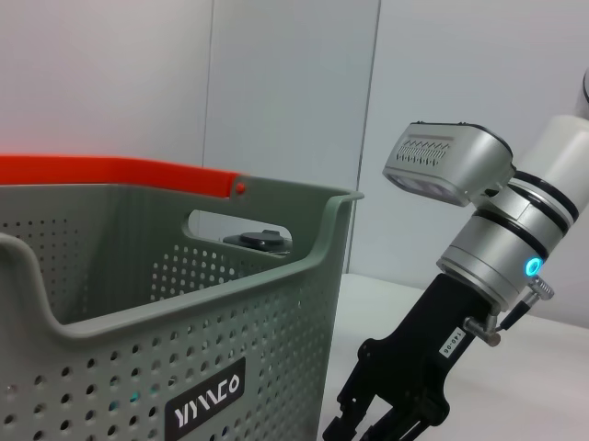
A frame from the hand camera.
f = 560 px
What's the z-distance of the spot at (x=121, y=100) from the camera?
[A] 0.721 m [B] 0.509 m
[B] 0.509 m
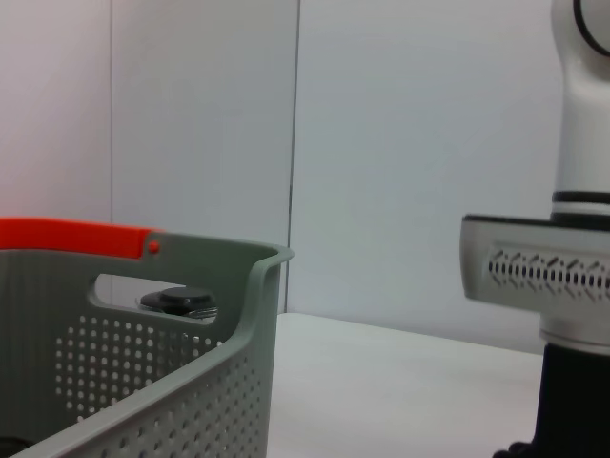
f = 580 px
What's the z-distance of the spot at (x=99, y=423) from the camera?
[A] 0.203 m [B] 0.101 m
[A] 0.203 m
